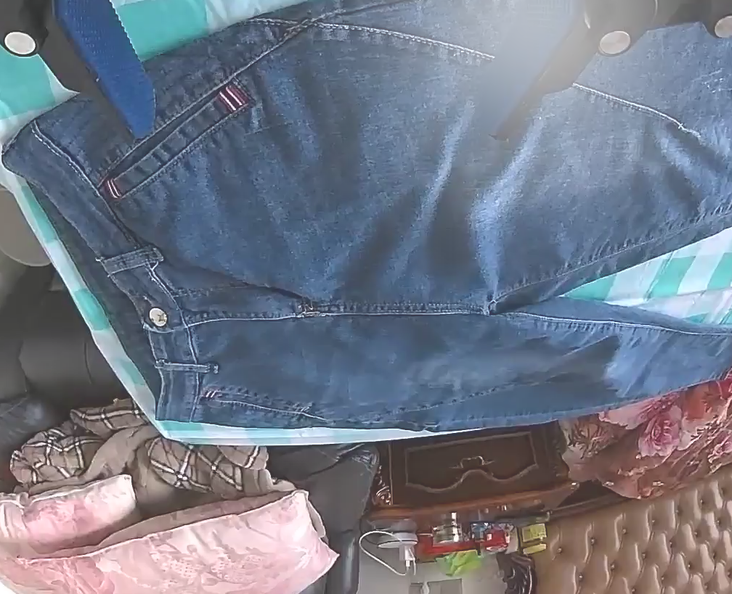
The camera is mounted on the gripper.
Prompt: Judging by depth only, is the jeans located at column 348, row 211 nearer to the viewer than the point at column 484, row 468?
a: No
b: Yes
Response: b

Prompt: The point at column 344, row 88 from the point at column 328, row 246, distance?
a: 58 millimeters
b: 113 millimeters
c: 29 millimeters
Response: b

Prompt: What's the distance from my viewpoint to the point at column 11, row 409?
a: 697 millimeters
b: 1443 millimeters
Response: a

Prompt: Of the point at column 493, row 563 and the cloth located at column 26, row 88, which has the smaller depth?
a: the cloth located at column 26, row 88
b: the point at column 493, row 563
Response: a

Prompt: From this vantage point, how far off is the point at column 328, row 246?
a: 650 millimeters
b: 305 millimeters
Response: b

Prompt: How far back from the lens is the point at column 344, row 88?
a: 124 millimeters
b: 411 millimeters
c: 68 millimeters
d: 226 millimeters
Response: d

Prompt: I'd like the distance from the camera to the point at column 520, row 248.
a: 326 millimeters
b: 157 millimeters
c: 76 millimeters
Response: a

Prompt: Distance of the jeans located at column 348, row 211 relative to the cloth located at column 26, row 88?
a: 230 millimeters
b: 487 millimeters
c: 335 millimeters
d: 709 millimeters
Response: a

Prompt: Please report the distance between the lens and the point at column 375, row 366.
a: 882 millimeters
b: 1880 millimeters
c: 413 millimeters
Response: c

